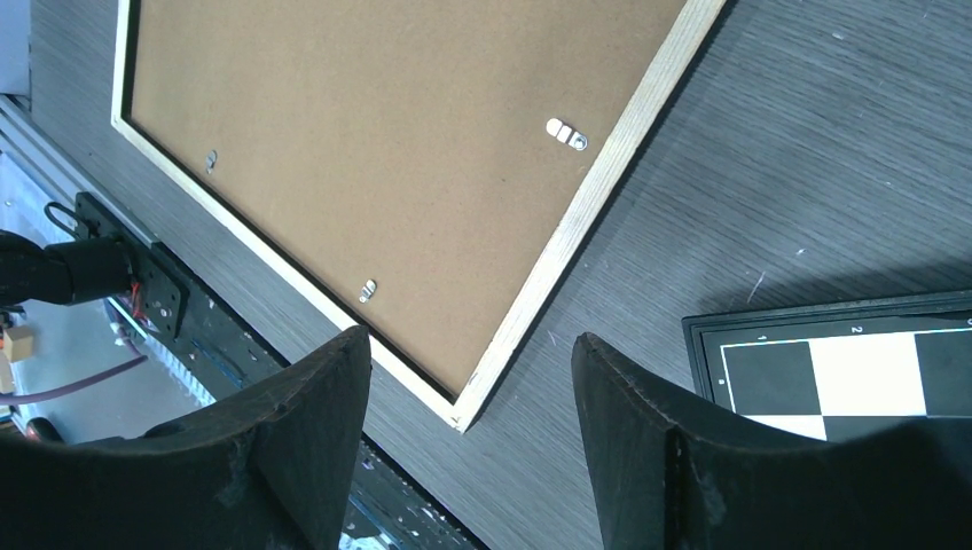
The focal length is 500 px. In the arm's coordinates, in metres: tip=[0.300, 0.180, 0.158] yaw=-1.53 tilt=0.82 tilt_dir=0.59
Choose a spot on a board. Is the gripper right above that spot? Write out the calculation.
Board: pixel (342, 119)
Spot straight below the gripper: (601, 266)
Error right in the image ≈ -0.176 m
Error up in the image ≈ 0.087 m
Image right, in the arm's axes = (cos(yaw), sin(yaw)) = (cos(-1.53), sin(-1.53)) = (0.041, -0.999)
Image up, in the arm's axes = (-sin(yaw), cos(yaw)) = (0.999, 0.041)
Move = error right · image right + error up · image up = -0.176 · (0.041, -0.999) + 0.087 · (0.999, 0.041) = (0.080, 0.179) m
Target = tip + move = (0.300, 0.180) + (0.080, 0.179) = (0.380, 0.359) m
Distance to move = √(0.080² + 0.179²) = 0.196 m
Lined up (within 0.02 m)? 0.196 ≥ 0.02, so no
